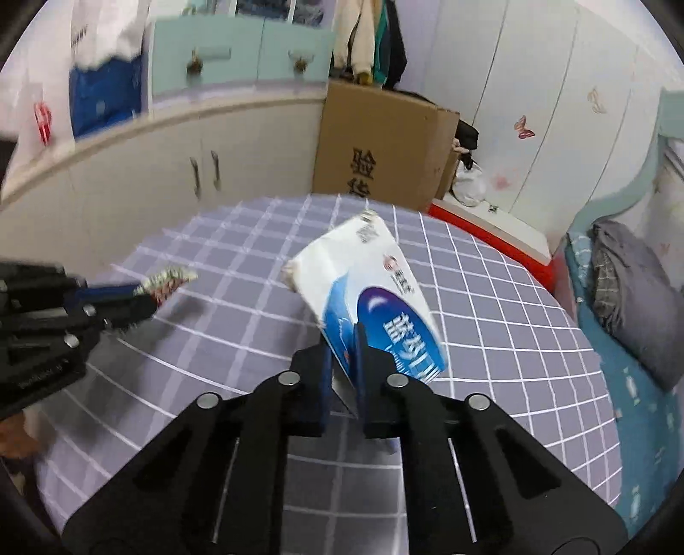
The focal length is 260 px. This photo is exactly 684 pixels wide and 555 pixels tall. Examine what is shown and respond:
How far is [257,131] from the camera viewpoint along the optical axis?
0.730 m

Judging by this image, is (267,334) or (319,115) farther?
(319,115)

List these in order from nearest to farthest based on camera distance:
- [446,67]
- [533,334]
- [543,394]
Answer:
1. [543,394]
2. [533,334]
3. [446,67]

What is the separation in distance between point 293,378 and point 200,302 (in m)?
0.148

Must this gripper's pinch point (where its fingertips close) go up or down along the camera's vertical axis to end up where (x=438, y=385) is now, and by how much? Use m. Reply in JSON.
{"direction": "down", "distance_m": 0.053}

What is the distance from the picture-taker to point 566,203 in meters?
1.043

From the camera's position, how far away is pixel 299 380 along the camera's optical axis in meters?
0.078

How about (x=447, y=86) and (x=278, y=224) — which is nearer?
(x=278, y=224)

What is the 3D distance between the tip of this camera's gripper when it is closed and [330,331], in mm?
14

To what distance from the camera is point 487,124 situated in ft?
3.686

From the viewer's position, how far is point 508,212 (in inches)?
50.86

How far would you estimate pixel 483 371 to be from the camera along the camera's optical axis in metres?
0.181

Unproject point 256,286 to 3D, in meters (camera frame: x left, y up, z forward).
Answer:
(0.073, -0.020, 0.214)

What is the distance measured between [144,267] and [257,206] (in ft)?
0.510

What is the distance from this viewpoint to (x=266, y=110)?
708 mm

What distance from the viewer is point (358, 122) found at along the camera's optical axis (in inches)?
33.14

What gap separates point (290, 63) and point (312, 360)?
1020 millimetres

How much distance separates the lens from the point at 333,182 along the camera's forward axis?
1035 millimetres

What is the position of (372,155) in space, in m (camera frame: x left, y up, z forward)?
(-0.103, 0.382, 0.881)

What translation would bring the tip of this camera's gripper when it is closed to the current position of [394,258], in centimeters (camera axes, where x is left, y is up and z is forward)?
(-2.7, 3.9, 1.6)

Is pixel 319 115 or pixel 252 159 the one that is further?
pixel 319 115

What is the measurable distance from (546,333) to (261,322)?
289 mm

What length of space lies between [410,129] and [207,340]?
2.738 feet

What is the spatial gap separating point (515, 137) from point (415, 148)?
2.592ft

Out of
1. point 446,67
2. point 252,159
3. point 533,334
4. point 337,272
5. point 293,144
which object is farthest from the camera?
point 446,67

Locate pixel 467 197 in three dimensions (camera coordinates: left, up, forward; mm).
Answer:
(-626, 332, 1198)

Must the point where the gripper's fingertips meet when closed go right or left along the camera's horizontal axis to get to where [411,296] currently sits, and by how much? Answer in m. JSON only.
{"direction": "right", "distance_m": 0.037}
